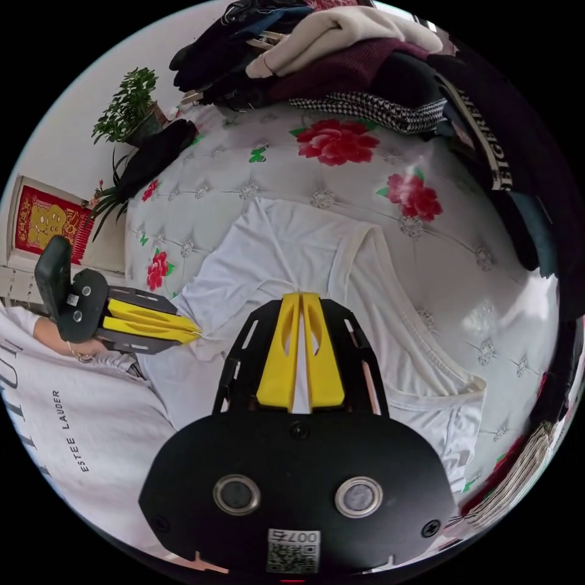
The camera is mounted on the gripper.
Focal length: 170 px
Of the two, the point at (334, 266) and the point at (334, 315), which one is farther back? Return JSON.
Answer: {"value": "point at (334, 266)"}
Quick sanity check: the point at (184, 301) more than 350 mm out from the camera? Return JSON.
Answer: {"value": false}
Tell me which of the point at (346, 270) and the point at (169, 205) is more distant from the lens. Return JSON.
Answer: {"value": "point at (169, 205)"}
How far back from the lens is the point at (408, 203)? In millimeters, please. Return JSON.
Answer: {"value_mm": 150}
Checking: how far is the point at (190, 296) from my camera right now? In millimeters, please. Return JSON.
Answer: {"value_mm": 200}
